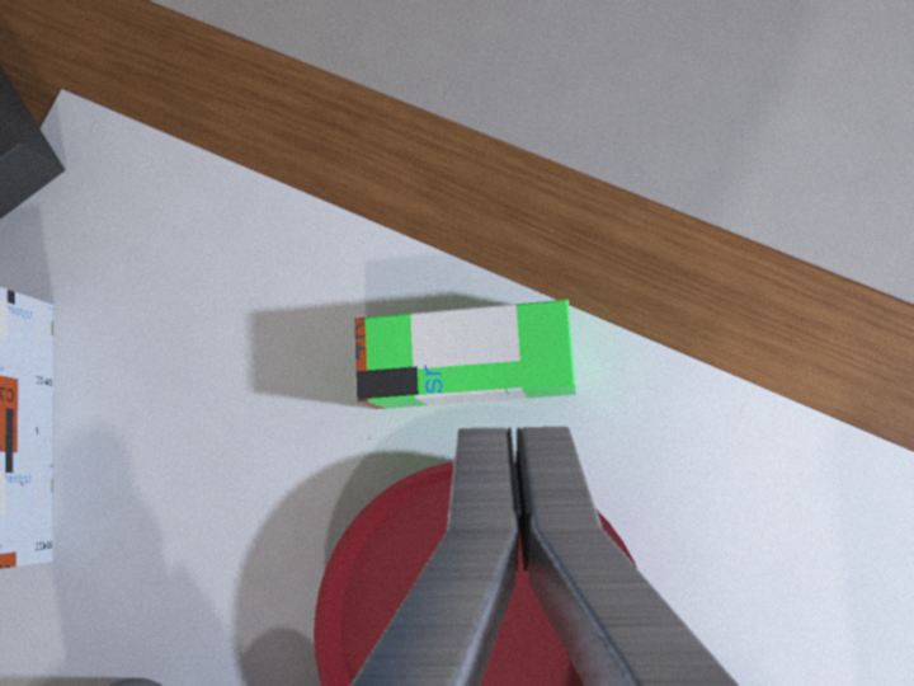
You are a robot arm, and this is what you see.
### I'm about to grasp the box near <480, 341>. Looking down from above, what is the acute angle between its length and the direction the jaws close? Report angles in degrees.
2°

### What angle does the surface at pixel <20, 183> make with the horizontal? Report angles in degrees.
90°

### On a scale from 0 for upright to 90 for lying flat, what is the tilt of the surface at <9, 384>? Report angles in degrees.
0°

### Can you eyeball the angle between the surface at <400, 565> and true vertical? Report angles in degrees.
90°

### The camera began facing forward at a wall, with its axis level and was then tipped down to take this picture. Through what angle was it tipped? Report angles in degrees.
77°

